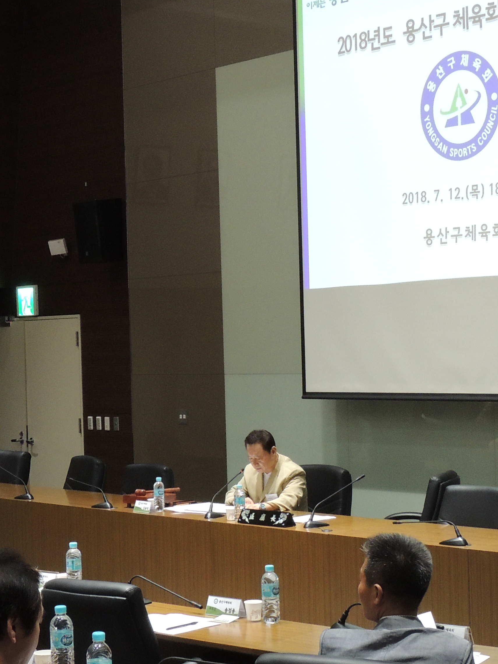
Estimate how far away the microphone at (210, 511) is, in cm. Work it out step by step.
Edges: (240, 470), (210, 520)
True size across the view ≈ 35.8 cm
Size in pixels = √((240 - 210)² + (520 - 470)²) = 58 px
Focal length ≈ 1550 px
Distance = focal length · true size / size in pixels = 1550 · 35.8 / 58 = 956.7 cm
